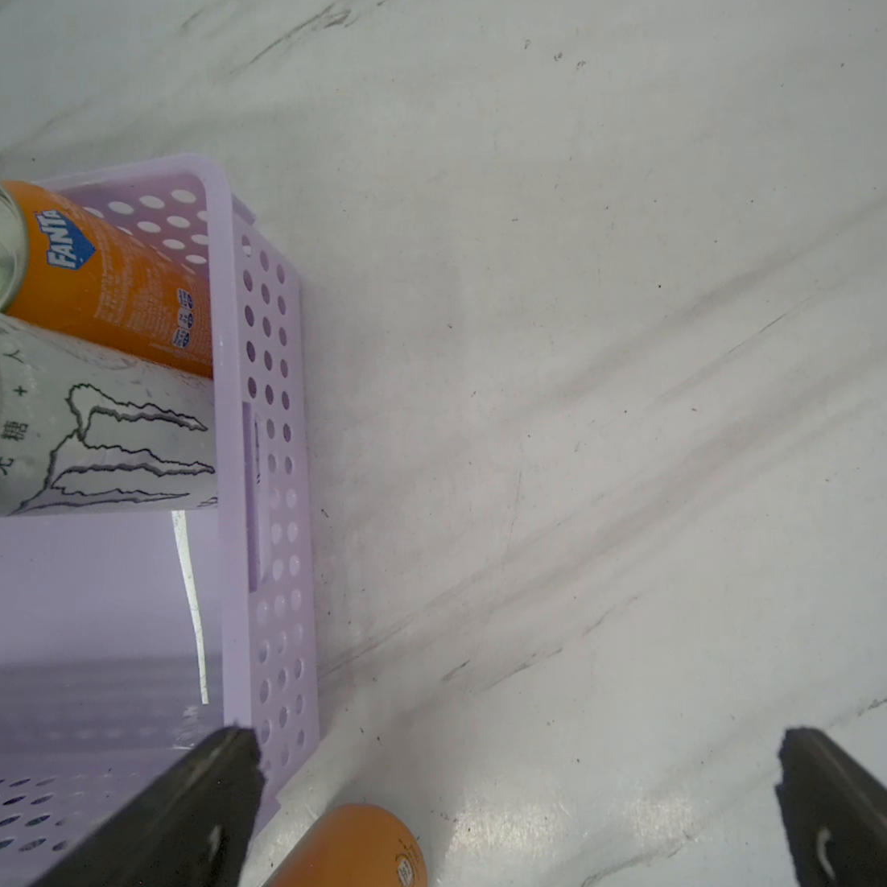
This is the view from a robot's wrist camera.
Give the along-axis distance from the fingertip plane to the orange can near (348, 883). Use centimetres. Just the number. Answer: 5.3
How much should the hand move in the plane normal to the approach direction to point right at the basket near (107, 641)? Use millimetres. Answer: left by 222 and down by 127
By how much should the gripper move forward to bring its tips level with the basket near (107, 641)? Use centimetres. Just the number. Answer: 15.2
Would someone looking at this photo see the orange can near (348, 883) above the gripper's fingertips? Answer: no
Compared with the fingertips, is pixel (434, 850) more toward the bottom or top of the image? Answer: bottom
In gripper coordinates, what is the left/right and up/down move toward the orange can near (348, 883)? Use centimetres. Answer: left by 6.6 and down by 14.4
